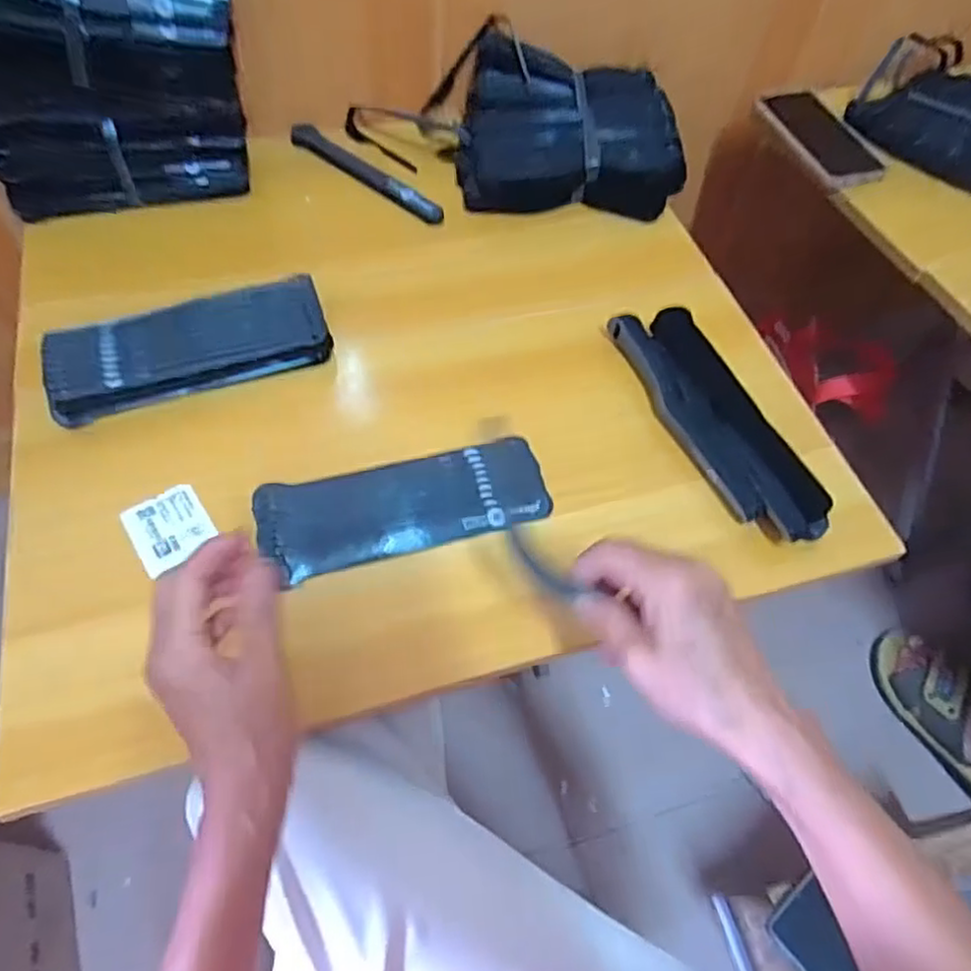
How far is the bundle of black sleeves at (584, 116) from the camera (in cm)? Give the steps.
Endpoints: (454, 159), (686, 160)
Actual span ~ 23.0 cm
Apparent span = sqrt((686 - 454)**2 + (160 - 159)**2) = 232 px
Focal length ~ 680 px
Depth = focal length * actual span / apparent span = 680 * 23.0 / 232 = 67.4 cm
